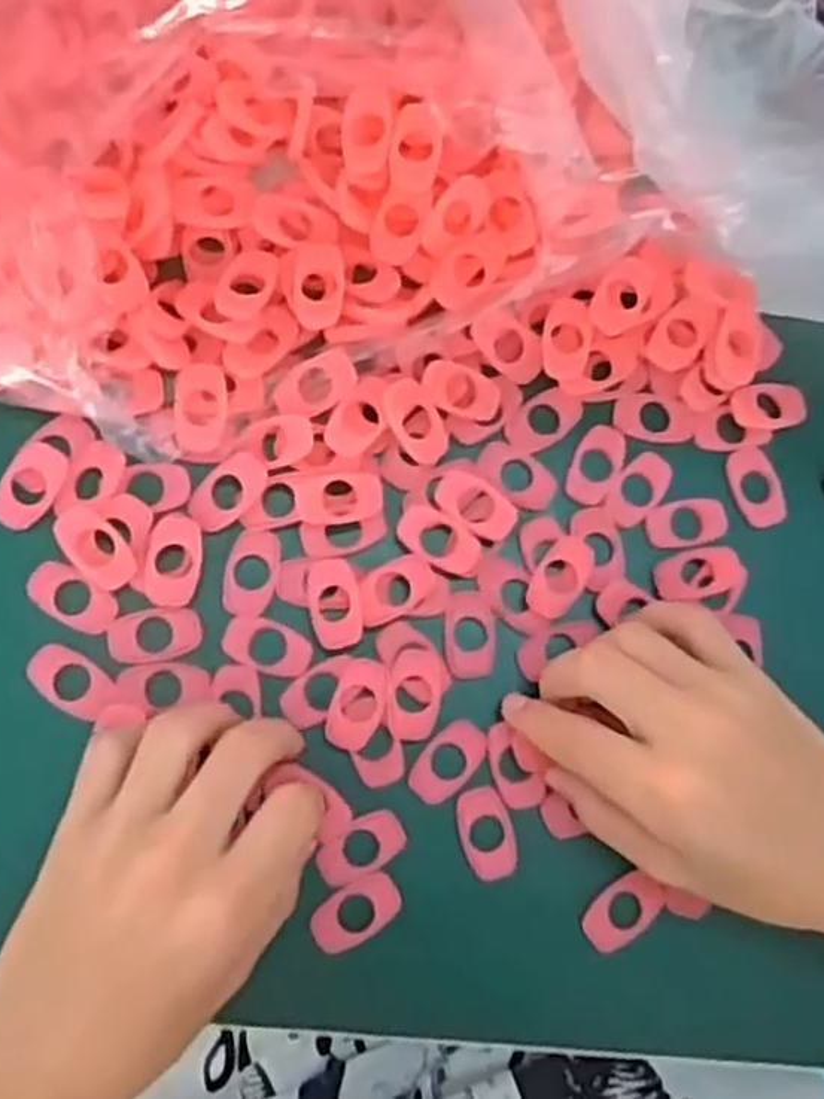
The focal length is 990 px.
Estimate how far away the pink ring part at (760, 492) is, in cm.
39.8
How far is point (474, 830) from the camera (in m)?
0.361
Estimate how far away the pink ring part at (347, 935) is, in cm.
35.4
